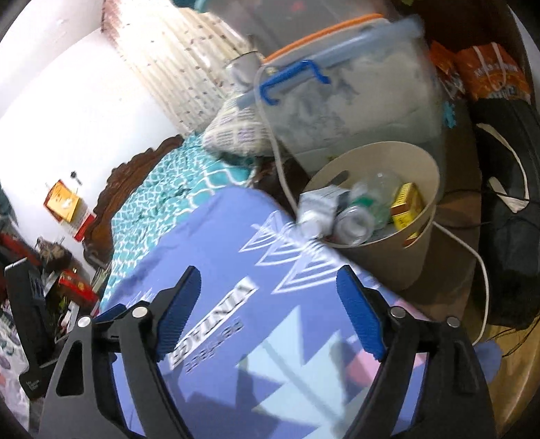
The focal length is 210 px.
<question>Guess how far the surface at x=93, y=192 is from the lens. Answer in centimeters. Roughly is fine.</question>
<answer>172</answer>
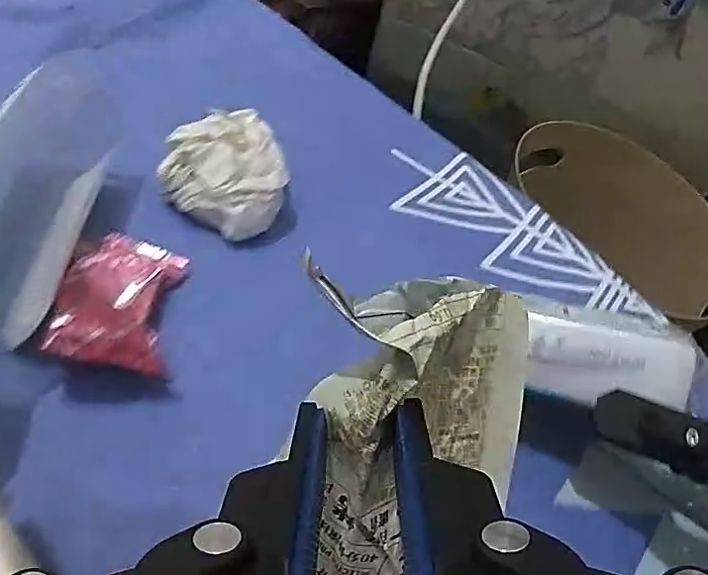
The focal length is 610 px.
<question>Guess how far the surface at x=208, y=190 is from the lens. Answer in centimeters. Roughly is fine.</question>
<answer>28</answer>
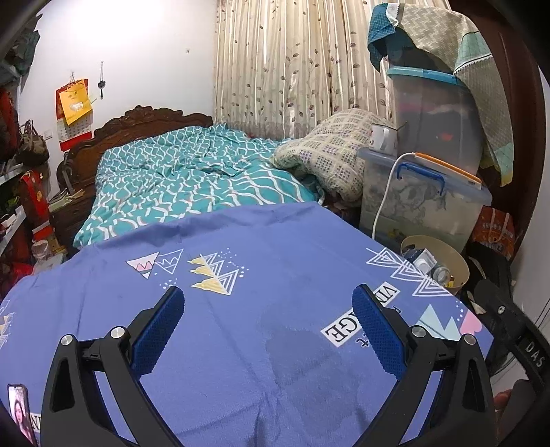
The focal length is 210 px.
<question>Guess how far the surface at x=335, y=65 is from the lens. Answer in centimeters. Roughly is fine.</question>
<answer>102</answer>
